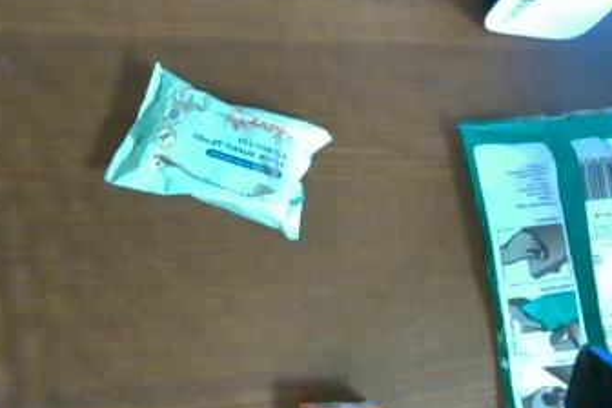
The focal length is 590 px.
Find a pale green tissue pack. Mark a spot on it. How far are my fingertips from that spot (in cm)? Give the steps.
Where the fingertips would meet: at (275, 385), depth ≈ 9.5 cm
Pale green tissue pack: at (212, 150), depth ≈ 36.8 cm
Forward = object depth - fingertip depth = 36.8 - 9.5 = 27.3 cm
Right of the fingertips ≈ -4.2 cm
Down from the fingertips ≈ -4.9 cm
Total distance = √(forward² + right² + down²) = √(27.3² + (-4.2)² + (-4.9)²) = 28.1 cm
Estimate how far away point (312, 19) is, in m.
0.444
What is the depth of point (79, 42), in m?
0.406
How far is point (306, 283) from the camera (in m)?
0.401
